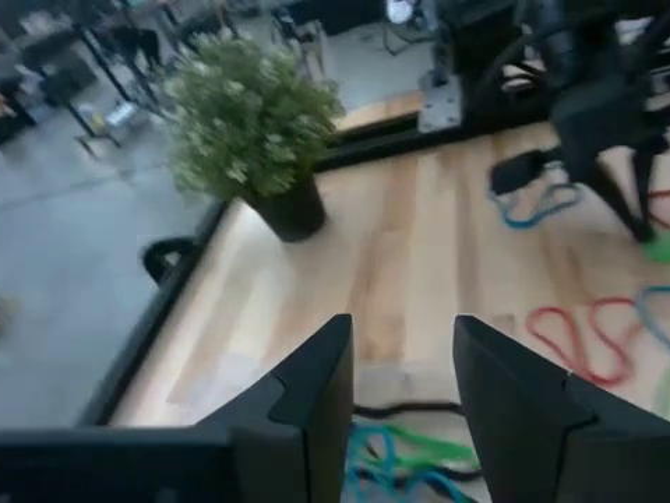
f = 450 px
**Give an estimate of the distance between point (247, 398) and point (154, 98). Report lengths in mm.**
4384 mm

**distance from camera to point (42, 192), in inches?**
150.3 in

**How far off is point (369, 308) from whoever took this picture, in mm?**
405 mm

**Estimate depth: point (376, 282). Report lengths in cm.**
42.6 cm

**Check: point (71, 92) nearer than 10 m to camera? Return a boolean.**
True

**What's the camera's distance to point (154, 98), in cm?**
395.8 cm

